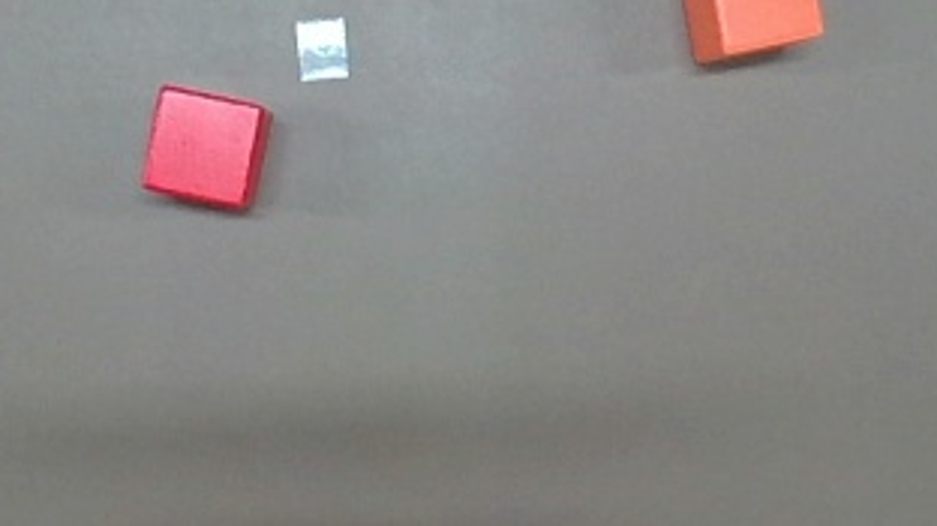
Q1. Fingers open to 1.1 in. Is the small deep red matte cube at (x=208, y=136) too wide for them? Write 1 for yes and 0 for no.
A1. 1

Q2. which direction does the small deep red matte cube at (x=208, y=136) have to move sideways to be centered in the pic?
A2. right

